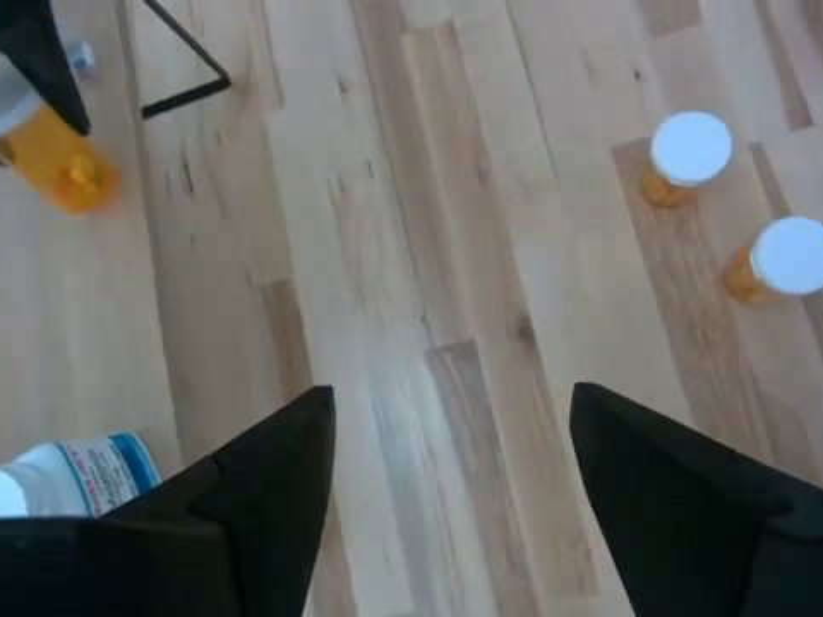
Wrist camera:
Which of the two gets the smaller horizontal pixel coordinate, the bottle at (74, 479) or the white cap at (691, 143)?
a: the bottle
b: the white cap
a: the bottle
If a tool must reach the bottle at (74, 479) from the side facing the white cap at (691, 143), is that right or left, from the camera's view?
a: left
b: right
b: right
